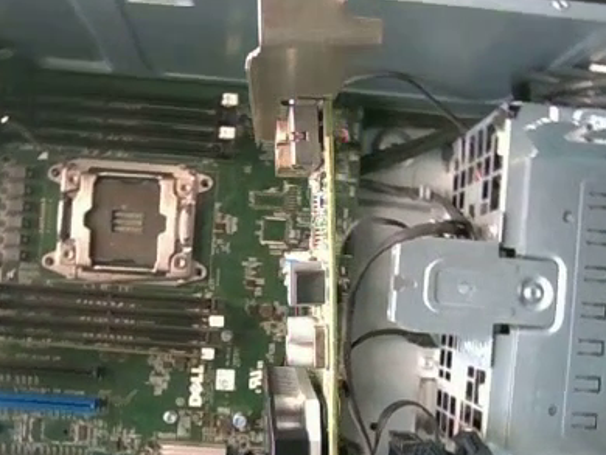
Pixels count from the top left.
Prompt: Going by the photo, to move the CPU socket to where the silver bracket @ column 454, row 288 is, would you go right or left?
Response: right

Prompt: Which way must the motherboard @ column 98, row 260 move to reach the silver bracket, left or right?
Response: right

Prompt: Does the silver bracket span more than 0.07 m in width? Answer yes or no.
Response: no

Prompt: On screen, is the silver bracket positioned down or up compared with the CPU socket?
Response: down

